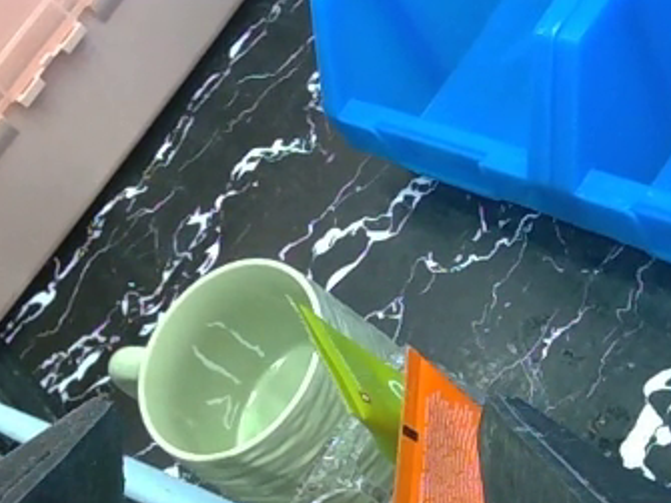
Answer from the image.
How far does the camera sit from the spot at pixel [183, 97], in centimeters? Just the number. 67.2
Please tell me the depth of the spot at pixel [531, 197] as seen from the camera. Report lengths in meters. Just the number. 0.417
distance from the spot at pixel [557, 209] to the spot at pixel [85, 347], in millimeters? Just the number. 332
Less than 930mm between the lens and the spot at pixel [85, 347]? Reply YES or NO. YES
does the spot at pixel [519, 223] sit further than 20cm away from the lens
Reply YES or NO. YES
